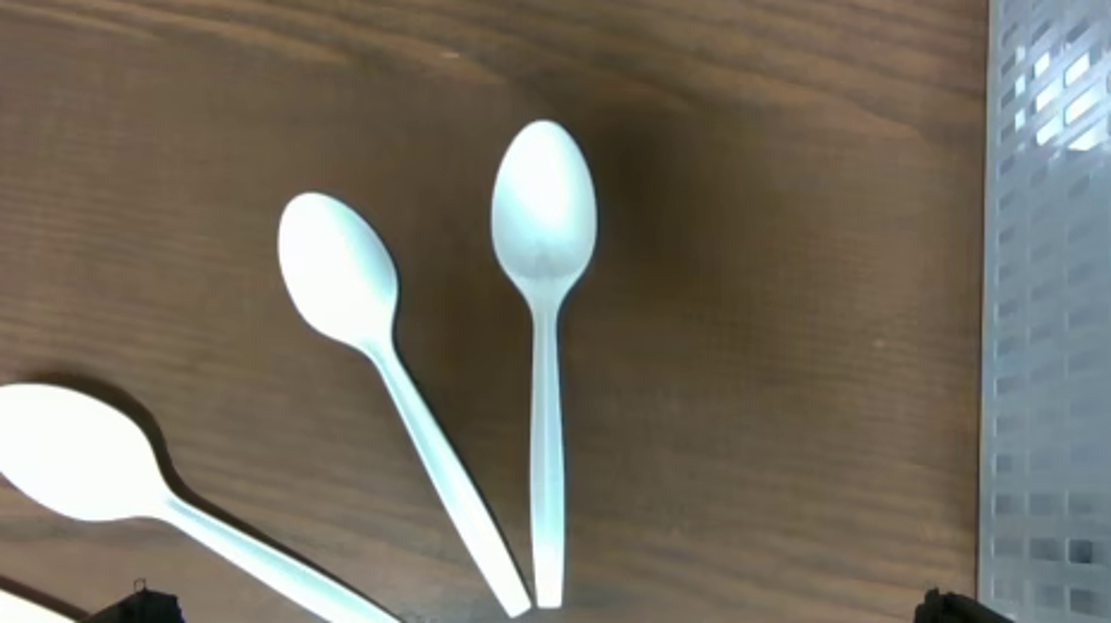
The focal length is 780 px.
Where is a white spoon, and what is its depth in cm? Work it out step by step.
Pixel: (543, 192)
Opposite edges: (544, 122), (544, 607)
Size in pixels = 607 - 122 = 485 px
Real size ≈ 17.0 cm
Depth = focal length × real size / size in pixels = 780 × 17.0 / 485 = 27.3 cm
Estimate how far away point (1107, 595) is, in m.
0.190
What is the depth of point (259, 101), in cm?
29.2
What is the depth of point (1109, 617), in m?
0.187
